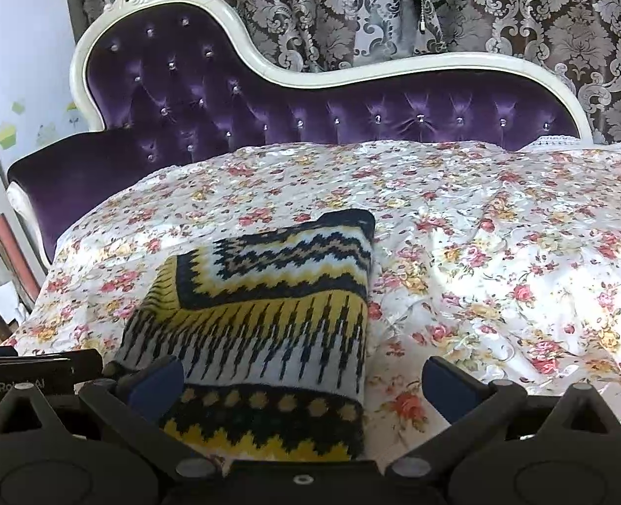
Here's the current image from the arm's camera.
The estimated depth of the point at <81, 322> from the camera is 14 in.
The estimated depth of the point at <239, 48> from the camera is 31 in.
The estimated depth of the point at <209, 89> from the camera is 32 in.
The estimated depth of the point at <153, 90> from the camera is 31 in.
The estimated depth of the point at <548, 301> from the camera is 12 in.
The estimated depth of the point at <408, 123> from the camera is 28 in.
